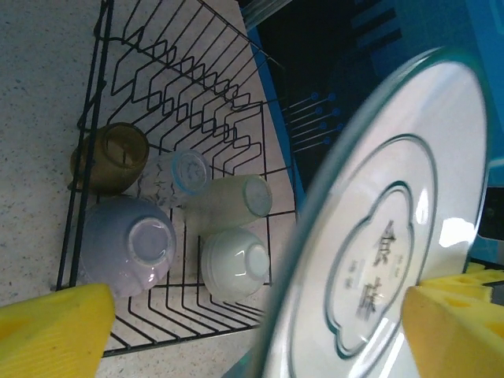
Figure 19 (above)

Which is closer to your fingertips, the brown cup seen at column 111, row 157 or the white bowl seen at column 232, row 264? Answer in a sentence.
The brown cup — that one's closer.
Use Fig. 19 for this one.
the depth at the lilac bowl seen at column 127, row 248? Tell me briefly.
Roughly 30.3 cm from the viewpoint.
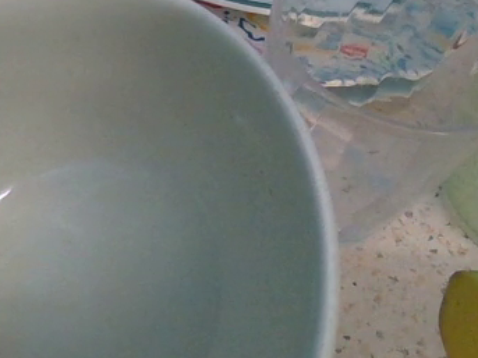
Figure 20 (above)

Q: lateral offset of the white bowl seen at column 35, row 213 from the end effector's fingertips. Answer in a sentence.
It comes to 3.2 cm to the left.
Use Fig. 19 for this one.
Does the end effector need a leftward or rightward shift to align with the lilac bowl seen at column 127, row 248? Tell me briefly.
Left for the lilac bowl seen at column 127, row 248.
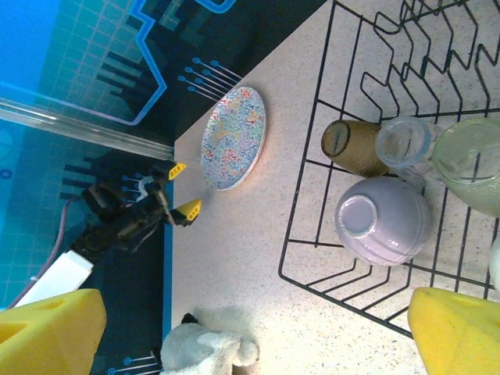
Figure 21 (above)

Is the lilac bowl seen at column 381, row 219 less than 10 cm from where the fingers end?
no
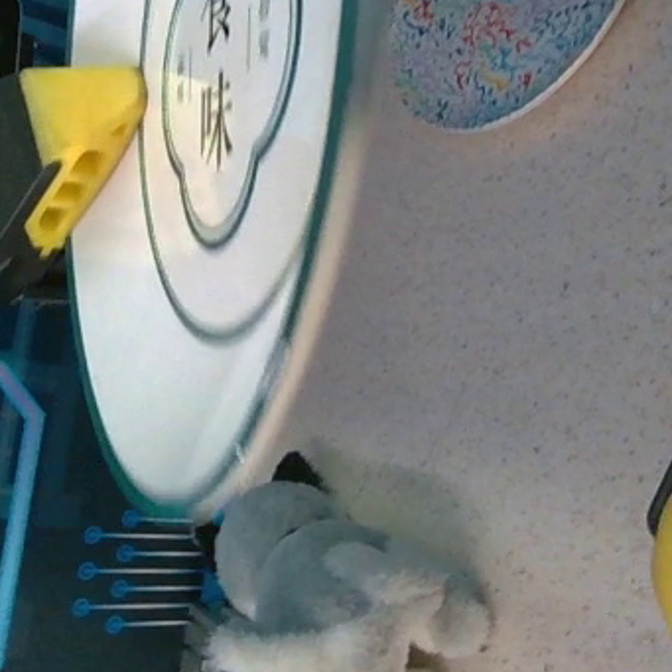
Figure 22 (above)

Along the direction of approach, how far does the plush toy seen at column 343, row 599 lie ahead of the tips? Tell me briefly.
About 25.3 cm.
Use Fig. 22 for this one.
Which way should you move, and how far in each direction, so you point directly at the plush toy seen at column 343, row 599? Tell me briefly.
Roughly 4.8 cm to the right and 32.1 cm down.
